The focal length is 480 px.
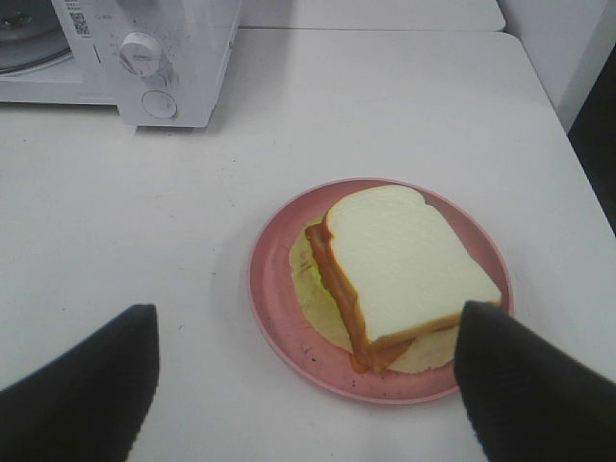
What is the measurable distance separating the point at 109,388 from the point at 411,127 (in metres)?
0.506

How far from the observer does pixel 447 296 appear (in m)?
0.347

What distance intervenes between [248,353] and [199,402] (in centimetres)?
4.9

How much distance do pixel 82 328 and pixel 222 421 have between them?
14.1cm

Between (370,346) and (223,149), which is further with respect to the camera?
(223,149)

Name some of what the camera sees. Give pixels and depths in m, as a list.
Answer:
- pink plate [274, 290]: 0.403 m
- sandwich [404, 261]: 0.367 m

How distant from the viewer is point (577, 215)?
1.529 ft

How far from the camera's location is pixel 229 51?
0.618m

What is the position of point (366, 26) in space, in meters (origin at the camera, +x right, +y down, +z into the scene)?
(0.085, -0.270, 0.705)

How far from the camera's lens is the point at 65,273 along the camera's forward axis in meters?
0.424

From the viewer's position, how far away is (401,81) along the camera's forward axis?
615 mm

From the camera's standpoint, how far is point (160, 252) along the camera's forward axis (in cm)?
43.8

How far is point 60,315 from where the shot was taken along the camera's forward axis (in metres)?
0.397

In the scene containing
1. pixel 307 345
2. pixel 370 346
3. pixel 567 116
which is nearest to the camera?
pixel 370 346

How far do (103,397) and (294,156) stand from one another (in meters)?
0.444

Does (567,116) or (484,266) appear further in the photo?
(567,116)

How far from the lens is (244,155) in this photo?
1.715ft

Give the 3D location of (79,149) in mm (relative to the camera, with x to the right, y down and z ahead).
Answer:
(-251, -68, 531)
